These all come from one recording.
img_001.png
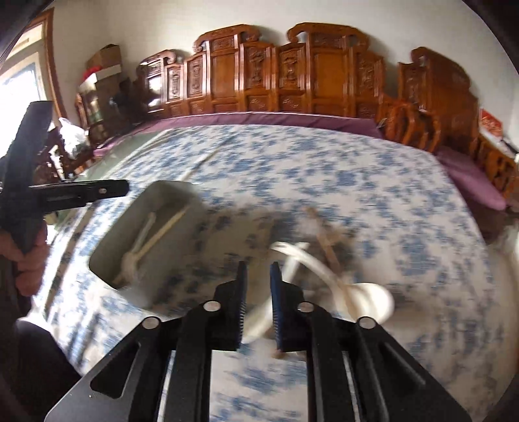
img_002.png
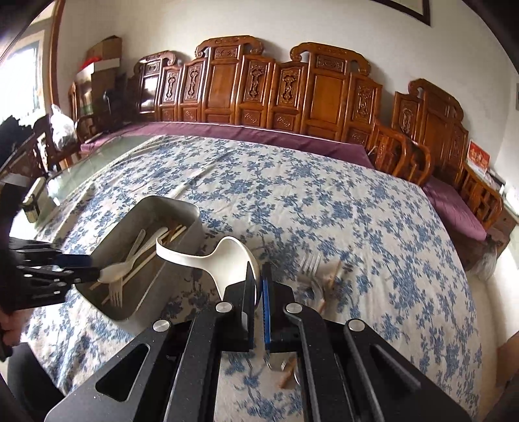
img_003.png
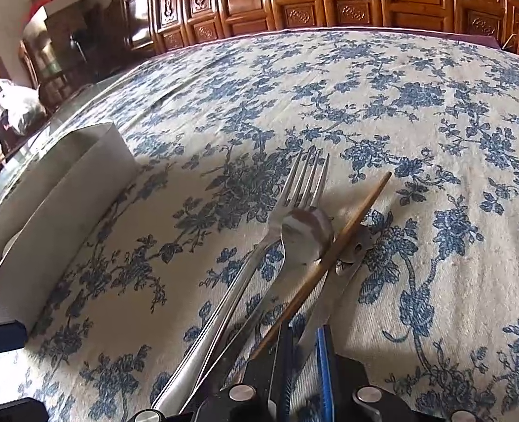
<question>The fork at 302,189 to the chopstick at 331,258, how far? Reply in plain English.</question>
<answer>The fork at 302,189 and the chopstick at 331,258 are 6.0 cm apart.</answer>
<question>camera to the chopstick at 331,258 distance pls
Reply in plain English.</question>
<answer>The scene depth at the chopstick at 331,258 is 15.1 cm.</answer>
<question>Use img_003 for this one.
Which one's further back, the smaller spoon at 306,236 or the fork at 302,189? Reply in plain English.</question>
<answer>Between the smaller spoon at 306,236 and the fork at 302,189, the one lying at greater depth is the fork.</answer>
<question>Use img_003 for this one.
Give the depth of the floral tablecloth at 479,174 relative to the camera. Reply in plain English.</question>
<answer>Relative to the camera, the floral tablecloth at 479,174 sits at a depth of 16.8 cm.</answer>
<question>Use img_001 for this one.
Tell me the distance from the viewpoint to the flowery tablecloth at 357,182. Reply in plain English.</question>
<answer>The scene depth at the flowery tablecloth at 357,182 is 37.2 cm.</answer>
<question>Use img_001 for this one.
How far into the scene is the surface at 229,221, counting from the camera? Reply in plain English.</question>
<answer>Relative to the camera, the surface at 229,221 sits at a depth of 32.4 cm.</answer>
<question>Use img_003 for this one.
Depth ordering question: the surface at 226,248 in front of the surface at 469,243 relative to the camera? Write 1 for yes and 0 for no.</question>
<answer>0</answer>
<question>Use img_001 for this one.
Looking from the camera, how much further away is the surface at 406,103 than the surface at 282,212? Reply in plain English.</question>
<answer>Taking the surface at 282,212 as the reference, the surface at 406,103 is farther away by 19.6 cm.</answer>
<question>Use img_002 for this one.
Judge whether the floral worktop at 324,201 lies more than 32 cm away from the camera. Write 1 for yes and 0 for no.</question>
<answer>1</answer>
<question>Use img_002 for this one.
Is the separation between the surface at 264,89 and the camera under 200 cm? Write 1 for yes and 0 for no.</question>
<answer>1</answer>
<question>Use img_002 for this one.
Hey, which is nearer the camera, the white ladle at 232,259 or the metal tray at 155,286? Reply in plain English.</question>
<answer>In the depth comparison of the white ladle at 232,259 and the metal tray at 155,286, the closer one is the white ladle.</answer>
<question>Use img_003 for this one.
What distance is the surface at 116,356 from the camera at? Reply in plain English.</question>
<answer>The camera sees the surface at 116,356 at a depth of 14.7 cm.</answer>
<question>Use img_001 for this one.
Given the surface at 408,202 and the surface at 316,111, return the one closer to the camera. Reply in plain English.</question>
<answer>Checking the surface at 408,202 against the surface at 316,111, the one with less depth is the surface at 408,202.</answer>
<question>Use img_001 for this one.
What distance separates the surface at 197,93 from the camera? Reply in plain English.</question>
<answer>The distance from the camera to the surface at 197,93 is 125.0 cm.</answer>
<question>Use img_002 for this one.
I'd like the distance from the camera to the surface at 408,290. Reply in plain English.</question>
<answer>From where the picture was taken, the surface at 408,290 is about 25.4 cm away.</answer>
